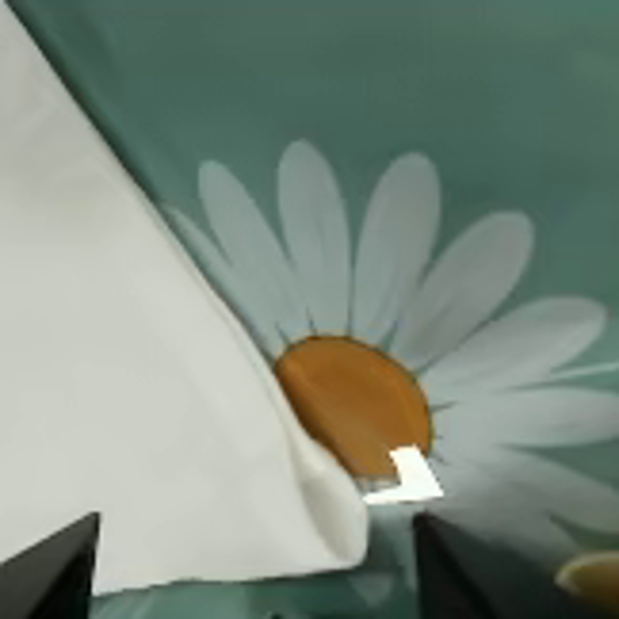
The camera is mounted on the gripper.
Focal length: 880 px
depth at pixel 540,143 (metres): 0.15
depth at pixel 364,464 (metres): 0.20
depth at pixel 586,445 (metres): 0.17
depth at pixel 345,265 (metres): 0.17
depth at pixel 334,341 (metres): 0.18
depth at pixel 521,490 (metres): 0.18
